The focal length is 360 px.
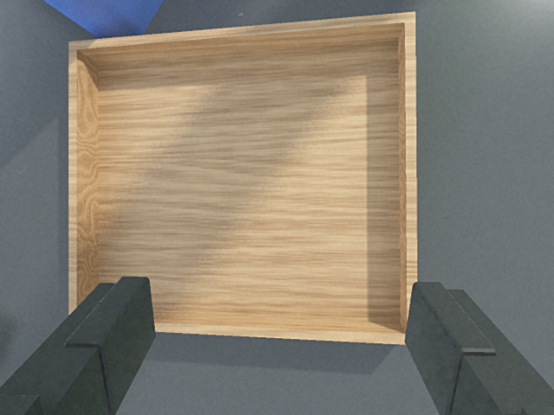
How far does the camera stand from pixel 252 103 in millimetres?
191

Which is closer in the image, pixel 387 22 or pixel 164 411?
pixel 387 22

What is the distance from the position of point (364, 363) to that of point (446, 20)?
177 mm

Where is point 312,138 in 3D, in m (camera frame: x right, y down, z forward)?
(0.019, -0.035, 0.186)

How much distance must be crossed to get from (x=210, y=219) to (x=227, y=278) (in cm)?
3.3

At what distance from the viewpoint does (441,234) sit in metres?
0.179

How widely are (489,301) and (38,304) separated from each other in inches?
9.76

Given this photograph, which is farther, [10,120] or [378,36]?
[10,120]

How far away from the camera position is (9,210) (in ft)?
0.713

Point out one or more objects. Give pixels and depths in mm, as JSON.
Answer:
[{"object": "tray", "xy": [250, 176], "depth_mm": 191}]

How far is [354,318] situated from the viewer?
18.2 centimetres

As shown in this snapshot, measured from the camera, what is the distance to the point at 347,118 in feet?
0.601

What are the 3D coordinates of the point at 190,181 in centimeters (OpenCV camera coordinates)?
(-4.7, -1.4, 19.6)

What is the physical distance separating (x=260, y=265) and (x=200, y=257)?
0.033 m

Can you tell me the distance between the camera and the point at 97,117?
0.670 ft

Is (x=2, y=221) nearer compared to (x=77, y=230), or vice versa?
(x=77, y=230)

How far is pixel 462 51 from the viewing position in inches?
7.00

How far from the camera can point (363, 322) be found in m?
0.178
